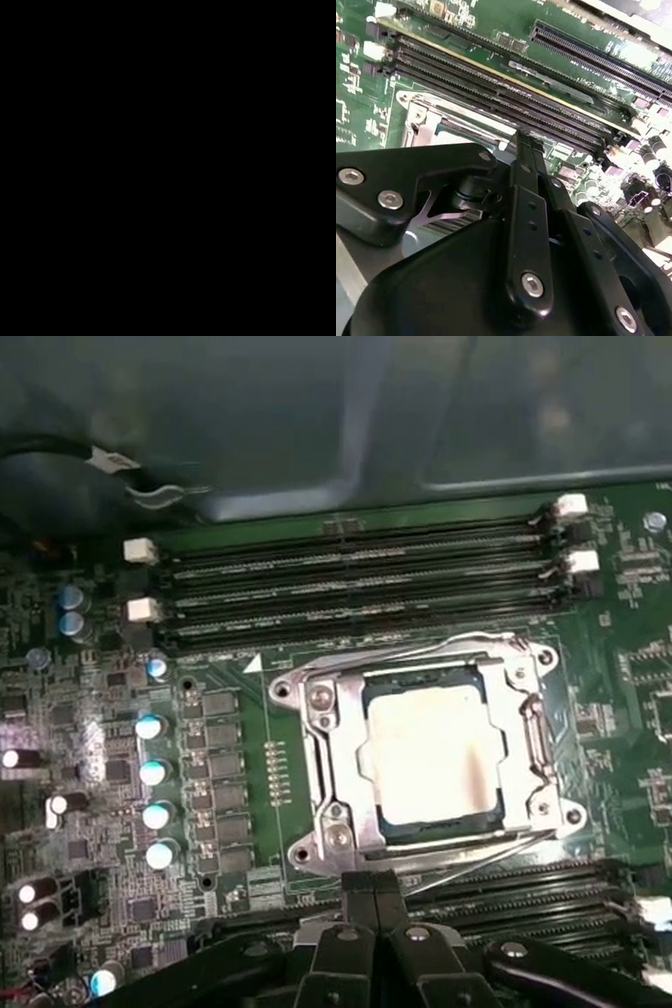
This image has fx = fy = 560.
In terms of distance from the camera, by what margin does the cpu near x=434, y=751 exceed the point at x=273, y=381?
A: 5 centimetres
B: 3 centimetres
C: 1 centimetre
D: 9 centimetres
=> A
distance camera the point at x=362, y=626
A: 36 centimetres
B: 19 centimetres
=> B
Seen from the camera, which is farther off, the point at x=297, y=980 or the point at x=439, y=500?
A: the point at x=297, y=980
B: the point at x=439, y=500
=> B
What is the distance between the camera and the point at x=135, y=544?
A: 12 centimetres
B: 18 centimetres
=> B
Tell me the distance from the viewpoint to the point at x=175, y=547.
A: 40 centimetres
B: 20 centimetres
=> B
